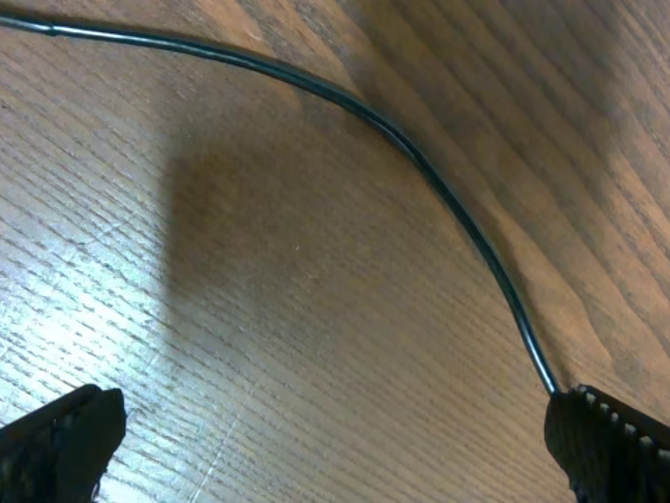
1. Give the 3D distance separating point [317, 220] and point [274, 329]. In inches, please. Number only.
1.6
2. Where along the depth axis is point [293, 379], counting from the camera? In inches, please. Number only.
6.2
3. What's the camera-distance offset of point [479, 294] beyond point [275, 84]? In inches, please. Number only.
1.1
